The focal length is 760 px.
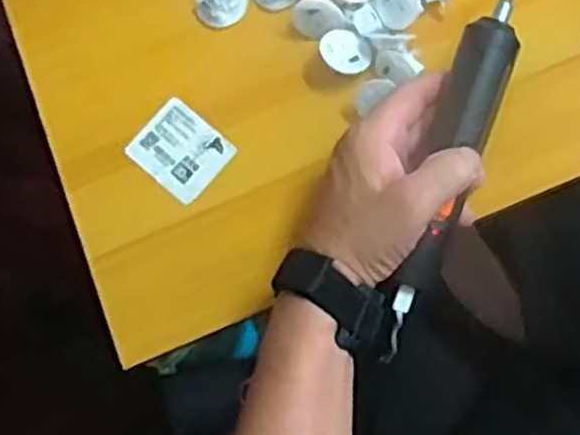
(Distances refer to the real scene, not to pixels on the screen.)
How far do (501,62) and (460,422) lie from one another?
0.948ft

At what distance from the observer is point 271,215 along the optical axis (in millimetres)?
522

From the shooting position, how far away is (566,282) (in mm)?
514

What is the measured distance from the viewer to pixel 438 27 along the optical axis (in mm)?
500

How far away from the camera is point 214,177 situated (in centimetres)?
52.7

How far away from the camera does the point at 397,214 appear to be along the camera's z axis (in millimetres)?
405

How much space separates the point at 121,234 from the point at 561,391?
0.317 m

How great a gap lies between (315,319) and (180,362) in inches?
17.70

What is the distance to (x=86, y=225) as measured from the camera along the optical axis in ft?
1.773

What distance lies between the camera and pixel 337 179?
0.429m

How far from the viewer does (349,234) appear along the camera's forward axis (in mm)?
411

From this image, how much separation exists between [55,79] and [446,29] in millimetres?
262

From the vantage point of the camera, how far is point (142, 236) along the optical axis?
52.8 centimetres

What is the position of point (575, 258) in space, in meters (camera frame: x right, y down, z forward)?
(0.201, 0.030, 0.509)

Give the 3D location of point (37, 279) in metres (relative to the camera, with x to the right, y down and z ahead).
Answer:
(-0.204, 0.053, 0.728)

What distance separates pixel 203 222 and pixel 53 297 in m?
0.264

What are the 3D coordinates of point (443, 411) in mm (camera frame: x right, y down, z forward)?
(119, 151, 581)
